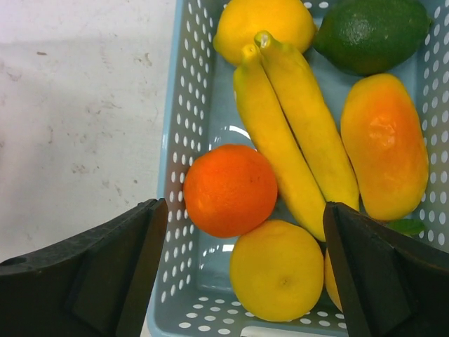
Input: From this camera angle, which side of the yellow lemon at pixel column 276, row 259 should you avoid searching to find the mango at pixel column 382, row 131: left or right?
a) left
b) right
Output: a) left
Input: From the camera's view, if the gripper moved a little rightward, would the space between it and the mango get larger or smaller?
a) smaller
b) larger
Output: a) smaller
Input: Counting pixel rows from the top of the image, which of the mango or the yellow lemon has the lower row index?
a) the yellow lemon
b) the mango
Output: b) the mango
